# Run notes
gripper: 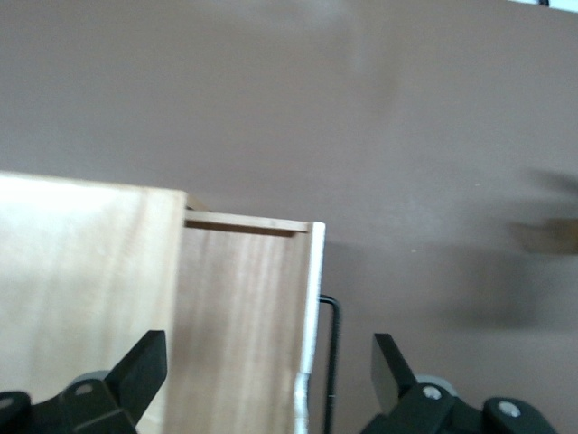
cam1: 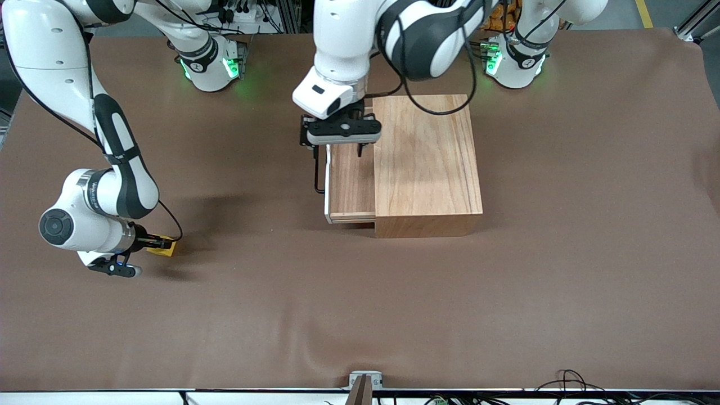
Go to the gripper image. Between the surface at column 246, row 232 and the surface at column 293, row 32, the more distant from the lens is the surface at column 293, row 32.
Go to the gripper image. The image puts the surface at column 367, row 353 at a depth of 0.518 m.
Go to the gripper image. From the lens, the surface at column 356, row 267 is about 0.524 m away.
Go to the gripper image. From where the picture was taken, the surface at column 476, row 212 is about 0.553 m away.
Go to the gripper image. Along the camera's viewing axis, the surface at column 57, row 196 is 0.282 m out.
